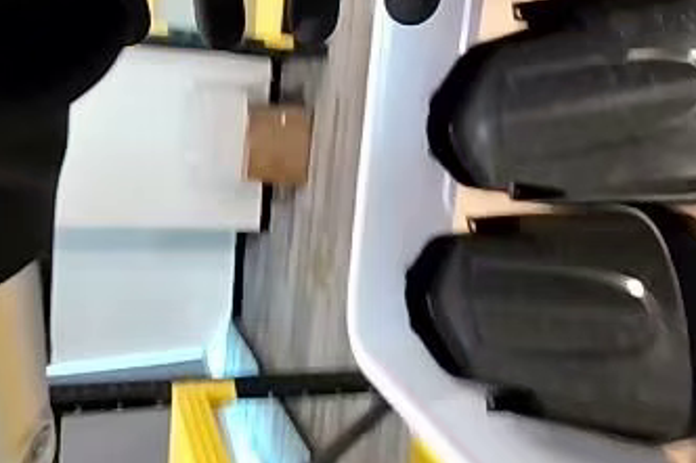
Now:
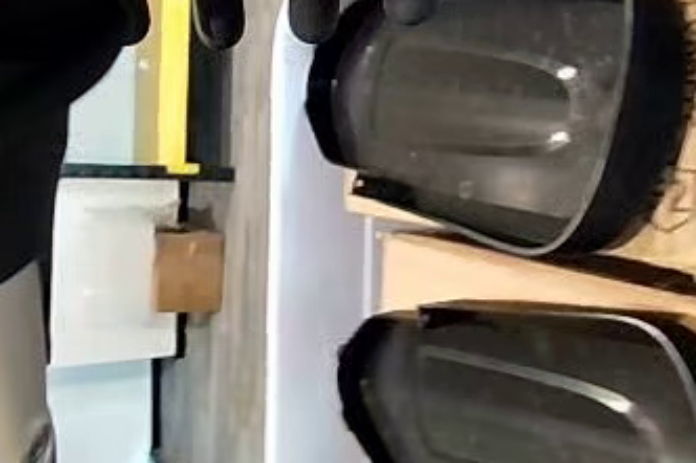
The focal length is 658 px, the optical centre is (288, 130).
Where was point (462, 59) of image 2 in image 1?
out of view
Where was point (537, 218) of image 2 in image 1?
out of view
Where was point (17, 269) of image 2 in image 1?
on the gripper
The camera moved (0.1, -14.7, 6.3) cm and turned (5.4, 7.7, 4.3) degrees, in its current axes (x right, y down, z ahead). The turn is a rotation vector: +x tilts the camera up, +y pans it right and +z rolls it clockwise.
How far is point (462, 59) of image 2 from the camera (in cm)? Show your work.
Same point in image 1: out of view, so can't triangulate
Estimated depth ≈ 36.0 cm
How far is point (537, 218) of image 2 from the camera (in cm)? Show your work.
Same point in image 1: out of view, so can't triangulate
Estimated depth ≈ 30.6 cm
